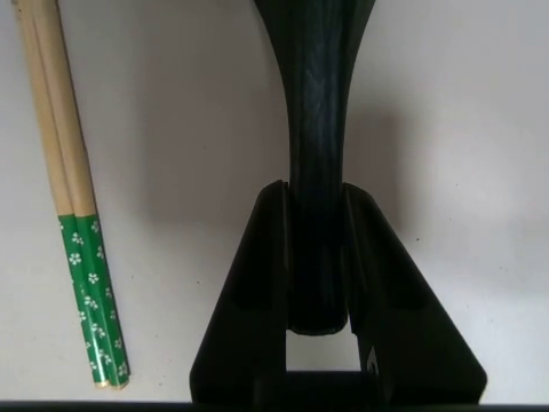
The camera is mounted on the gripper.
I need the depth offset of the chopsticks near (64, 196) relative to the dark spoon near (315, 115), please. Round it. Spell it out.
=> Four centimetres
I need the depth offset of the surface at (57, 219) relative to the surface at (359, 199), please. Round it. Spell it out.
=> Four centimetres
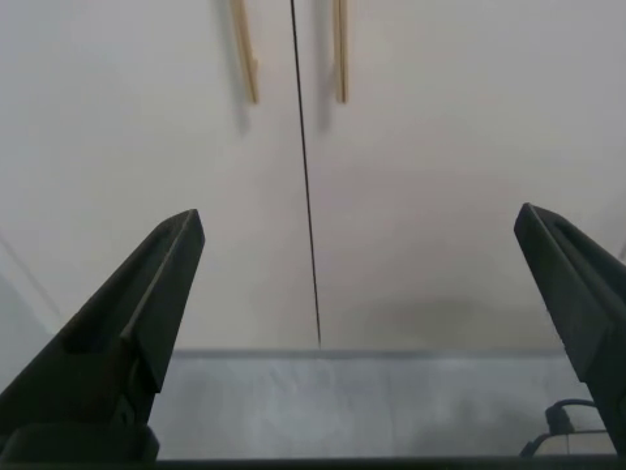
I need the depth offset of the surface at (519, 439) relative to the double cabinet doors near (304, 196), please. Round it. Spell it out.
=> Twenty-three centimetres
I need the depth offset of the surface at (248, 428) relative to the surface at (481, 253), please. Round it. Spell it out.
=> Twenty-one centimetres
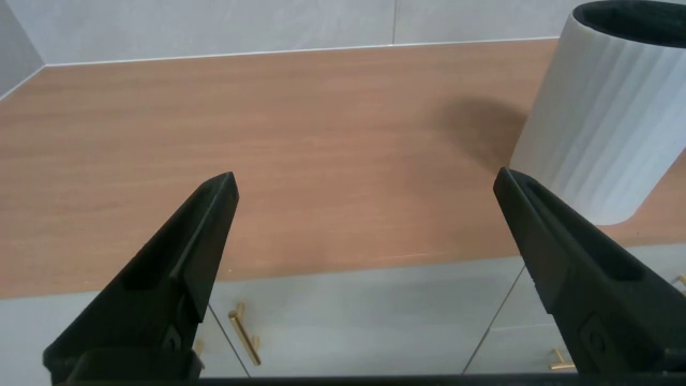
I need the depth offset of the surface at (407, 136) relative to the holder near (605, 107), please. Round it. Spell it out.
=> Twenty-one centimetres
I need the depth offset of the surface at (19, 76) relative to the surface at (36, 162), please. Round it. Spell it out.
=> Nineteen centimetres
